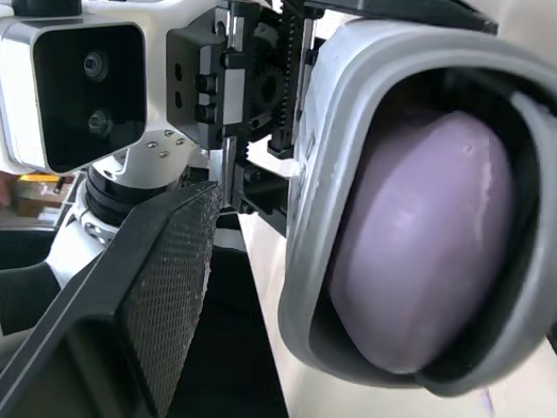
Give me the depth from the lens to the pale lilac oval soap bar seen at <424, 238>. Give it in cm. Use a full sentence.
The range from the camera to the pale lilac oval soap bar seen at <424, 238> is 5.6 centimetres.
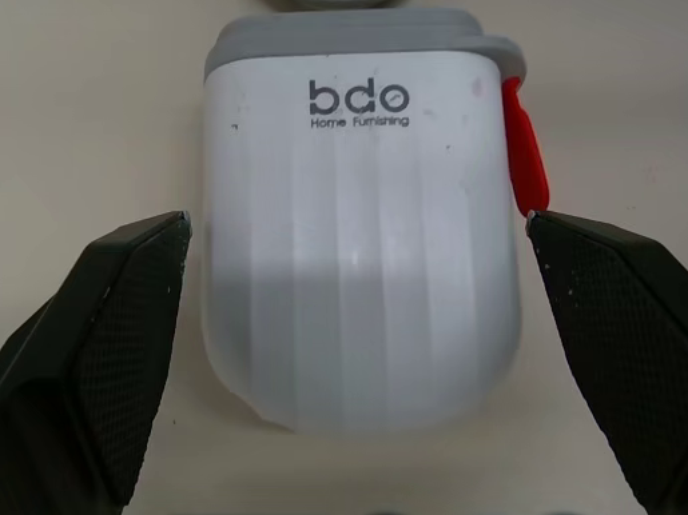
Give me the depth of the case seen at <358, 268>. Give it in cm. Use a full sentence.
The range from the camera to the case seen at <358, 268> is 9.4 centimetres.
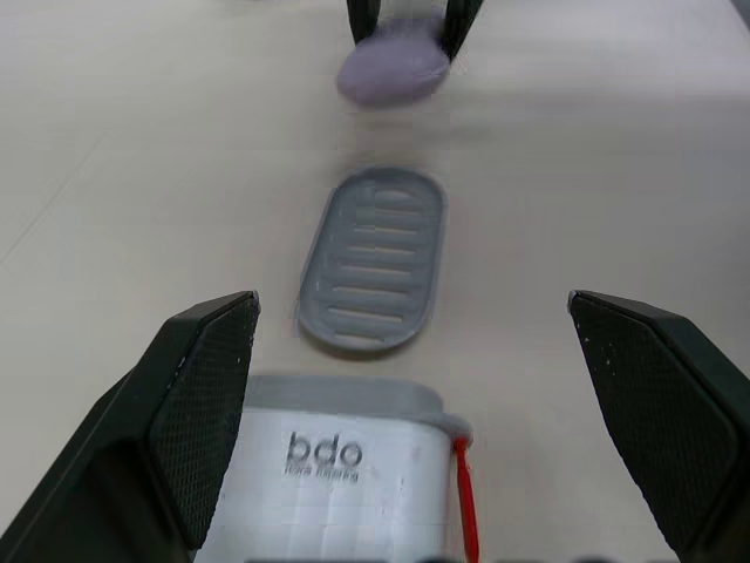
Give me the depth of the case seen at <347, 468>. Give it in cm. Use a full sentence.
The range from the camera to the case seen at <347, 468> is 11.4 centimetres.
